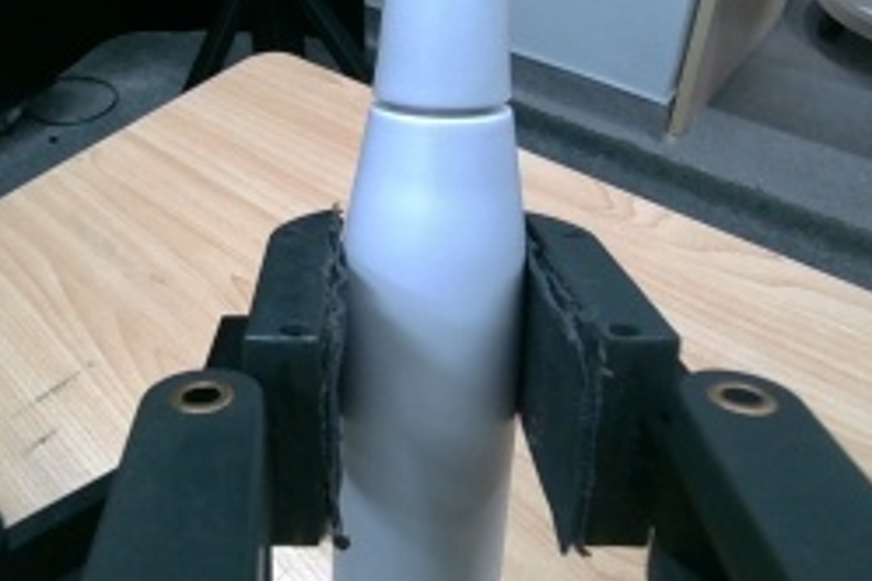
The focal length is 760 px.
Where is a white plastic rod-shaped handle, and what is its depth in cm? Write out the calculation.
Pixel: (436, 218)
Endpoints: (348, 225), (523, 230)
Size in the image = sqrt((523 - 348)**2 + (230 - 225)**2) = 175 px
True size ~ 2.1 cm
Depth = focal length * true size / size in the image = 760 * 2.1 / 175 = 9.1 cm
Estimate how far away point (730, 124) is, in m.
1.413
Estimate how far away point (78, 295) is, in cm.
38.5
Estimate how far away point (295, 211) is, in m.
0.424
